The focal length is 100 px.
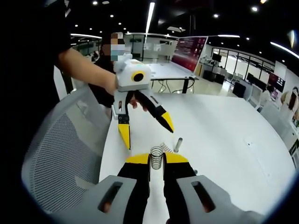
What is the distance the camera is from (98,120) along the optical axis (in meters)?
0.314

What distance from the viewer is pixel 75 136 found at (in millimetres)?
198

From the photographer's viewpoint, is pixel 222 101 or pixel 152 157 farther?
pixel 222 101

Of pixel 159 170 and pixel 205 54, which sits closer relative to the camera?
pixel 159 170

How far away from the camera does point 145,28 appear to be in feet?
13.644

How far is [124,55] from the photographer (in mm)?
187

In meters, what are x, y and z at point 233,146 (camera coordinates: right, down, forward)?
(0.319, 0.147, 0.281)

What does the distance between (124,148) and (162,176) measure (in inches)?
5.47

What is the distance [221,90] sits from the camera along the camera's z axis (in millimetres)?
3475

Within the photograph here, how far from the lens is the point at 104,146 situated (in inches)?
11.81

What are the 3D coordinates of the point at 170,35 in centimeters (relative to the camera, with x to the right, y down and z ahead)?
(98.1, -433.0, 447.5)

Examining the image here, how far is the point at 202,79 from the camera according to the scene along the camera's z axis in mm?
4334

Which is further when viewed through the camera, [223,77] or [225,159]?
[223,77]

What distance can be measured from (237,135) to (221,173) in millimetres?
234

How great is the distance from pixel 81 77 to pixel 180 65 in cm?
55.8

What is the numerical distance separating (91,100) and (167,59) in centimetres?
584.3

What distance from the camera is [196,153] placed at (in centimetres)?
27.2
